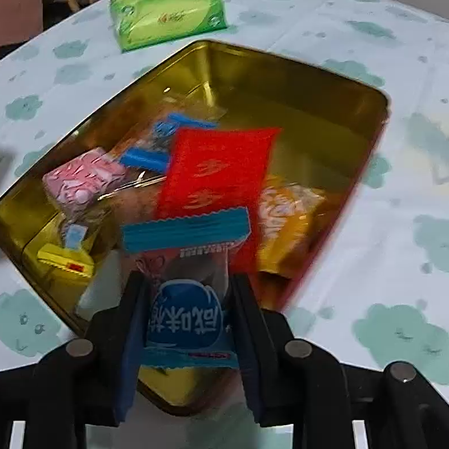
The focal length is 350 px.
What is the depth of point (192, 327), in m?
0.099
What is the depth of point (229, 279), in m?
0.110
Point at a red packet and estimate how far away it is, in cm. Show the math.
Pixel: (217, 171)
Endpoints: (164, 184), (258, 200)
Size in pixels = √((258 − 164)² + (200 − 184)²) = 95 px
Physical size ≈ 4.8 cm
Distance = focal length × physical size ÷ size in pixels = 350 × 4.8 ÷ 95 = 17.7 cm
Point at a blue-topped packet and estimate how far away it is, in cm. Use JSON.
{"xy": [182, 256], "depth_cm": 11.2}
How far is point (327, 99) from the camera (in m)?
0.249
